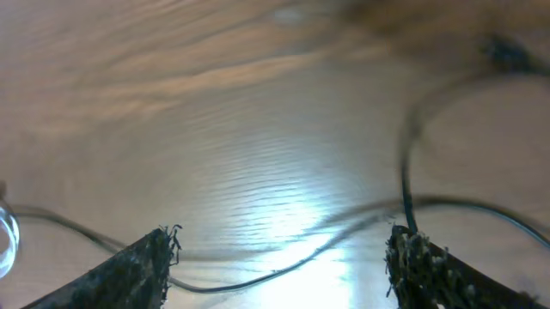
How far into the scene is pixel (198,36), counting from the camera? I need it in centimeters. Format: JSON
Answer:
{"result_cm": 23.4}
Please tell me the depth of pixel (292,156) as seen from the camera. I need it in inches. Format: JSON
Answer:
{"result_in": 9.1}
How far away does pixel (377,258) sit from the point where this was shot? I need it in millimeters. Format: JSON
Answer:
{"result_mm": 228}
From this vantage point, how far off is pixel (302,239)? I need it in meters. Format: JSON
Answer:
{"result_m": 0.242}
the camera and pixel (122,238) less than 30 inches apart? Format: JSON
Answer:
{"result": true}
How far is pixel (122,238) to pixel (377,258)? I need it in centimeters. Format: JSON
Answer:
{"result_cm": 25.4}
